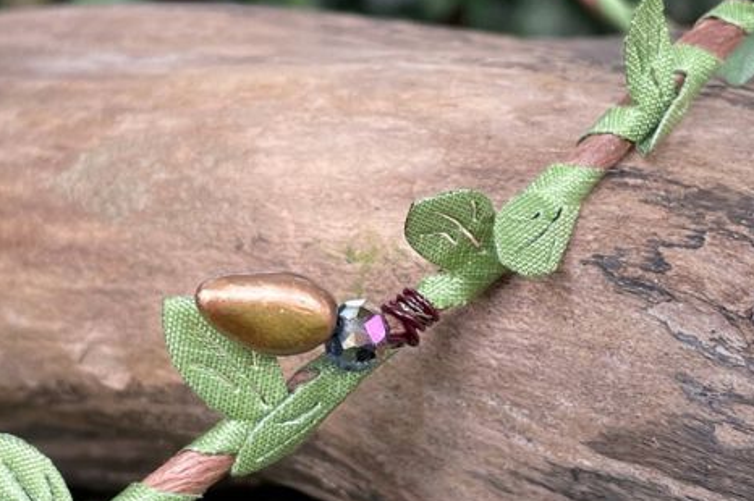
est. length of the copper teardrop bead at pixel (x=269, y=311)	0.7 inches.
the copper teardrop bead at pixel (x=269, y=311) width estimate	0.4 inches.
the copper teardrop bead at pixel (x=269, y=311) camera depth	10.6 inches.
